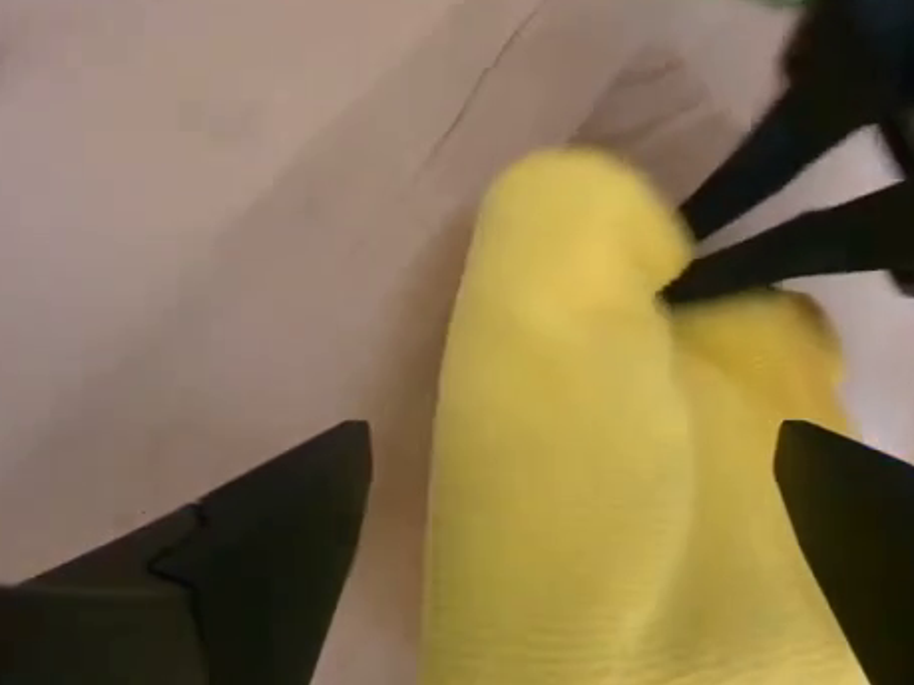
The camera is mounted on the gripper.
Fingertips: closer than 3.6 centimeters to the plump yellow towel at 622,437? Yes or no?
yes
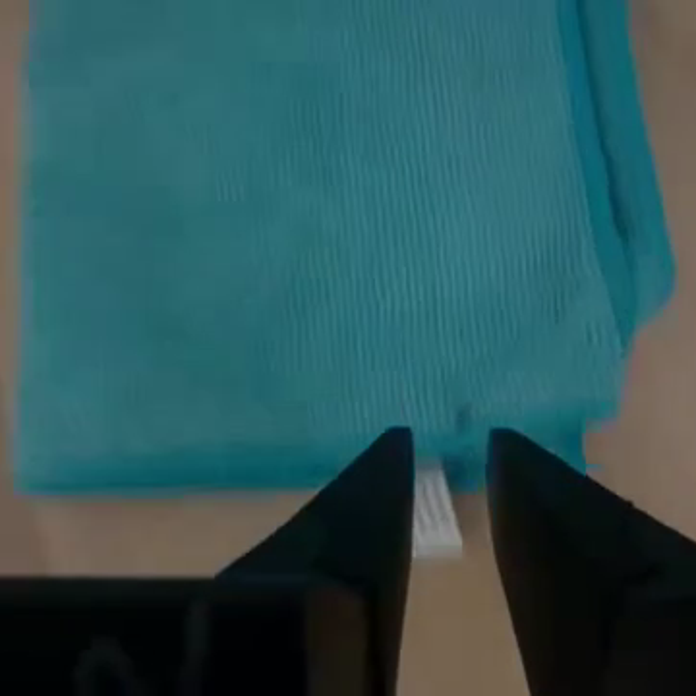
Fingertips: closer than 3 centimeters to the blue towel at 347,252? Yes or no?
no
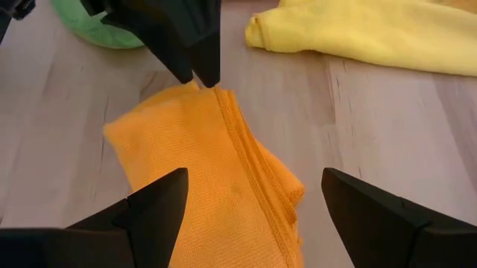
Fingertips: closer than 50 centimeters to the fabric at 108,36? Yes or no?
yes
